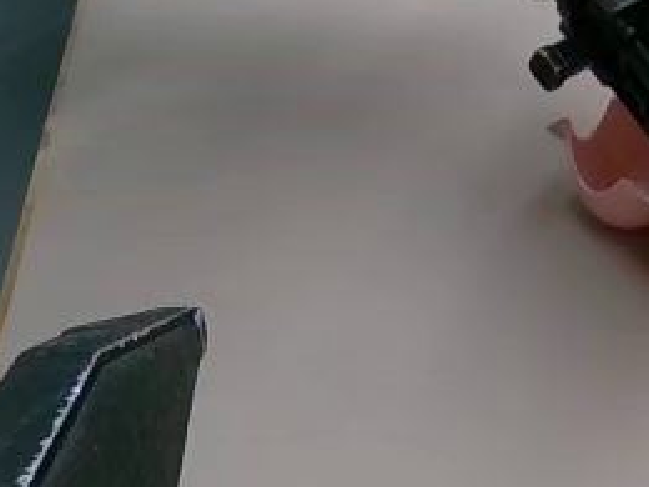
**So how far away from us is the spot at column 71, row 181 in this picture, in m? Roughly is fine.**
0.32 meters

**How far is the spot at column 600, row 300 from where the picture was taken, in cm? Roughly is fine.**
31 centimeters

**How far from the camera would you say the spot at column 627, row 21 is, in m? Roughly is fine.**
0.29 meters

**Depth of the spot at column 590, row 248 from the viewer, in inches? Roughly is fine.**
13 inches

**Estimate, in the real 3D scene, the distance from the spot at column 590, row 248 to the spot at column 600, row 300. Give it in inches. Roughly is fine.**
1 inch

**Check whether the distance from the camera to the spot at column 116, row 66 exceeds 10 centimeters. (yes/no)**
yes

